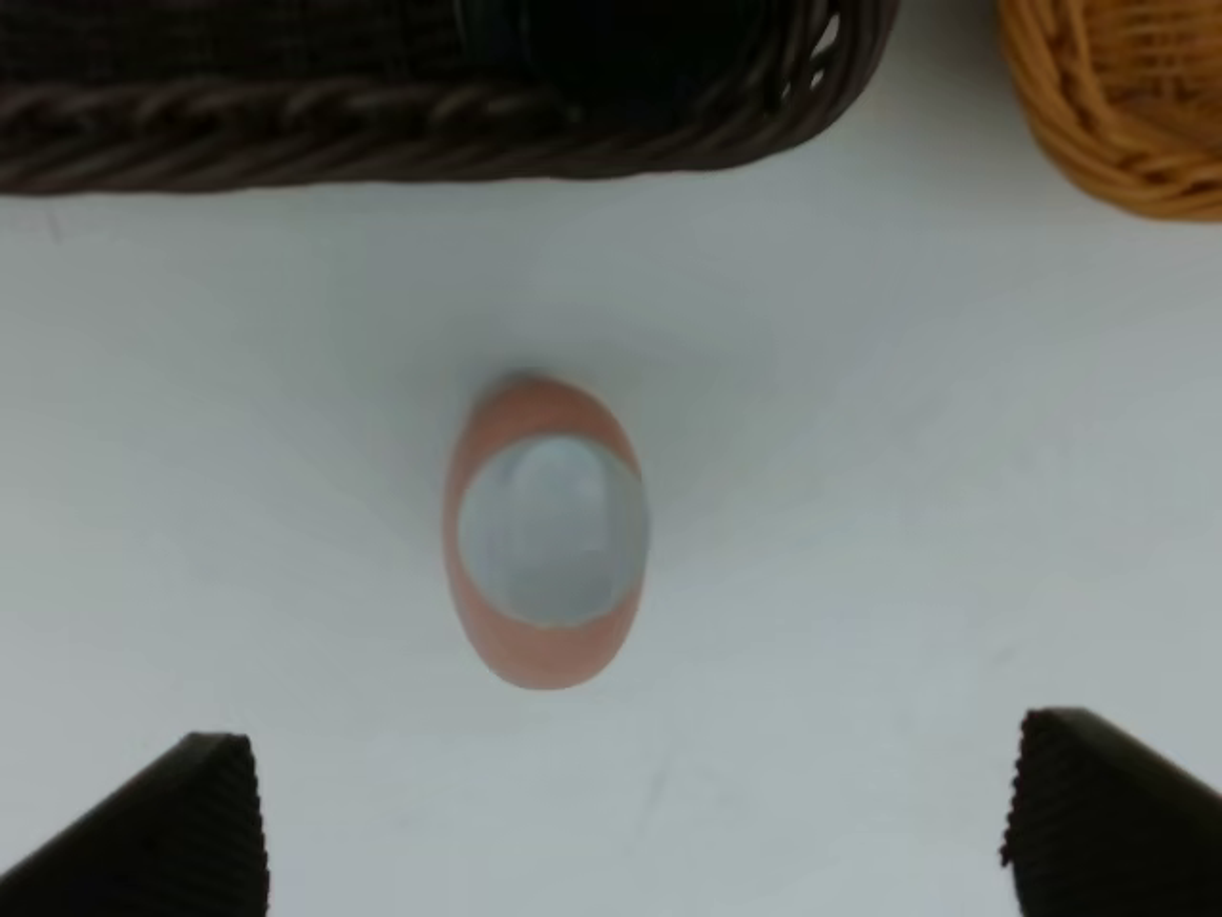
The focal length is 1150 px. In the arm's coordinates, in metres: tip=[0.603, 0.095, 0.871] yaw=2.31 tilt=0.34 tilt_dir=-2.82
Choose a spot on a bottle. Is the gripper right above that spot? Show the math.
Bottle: at (545, 530)
Going straight down, the gripper lands at: (593, 636)
Error right in the picture ~ -0.007 m
Error up in the picture ~ 0.017 m
Picture right, in the arm's axes = (cos(yaw), sin(yaw)) = (cos(2.31), sin(2.31)) = (-0.674, 0.739)
Picture up, in the arm's axes = (-sin(yaw), cos(yaw)) = (-0.739, -0.674)
Move = error right * picture right + error up * picture up = -0.007 * (-0.674, 0.739) + 0.017 * (-0.739, -0.674) = (-0.008, -0.017) m
Target = tip + move = (0.603, 0.095) + (-0.008, -0.017) = (0.595, 0.078) m
Distance to move = sqrt((-0.008)**2 + (-0.017)**2) = 0.019 m
Lined up (within 0.02 m)? 0.019 < 0.02, so yes
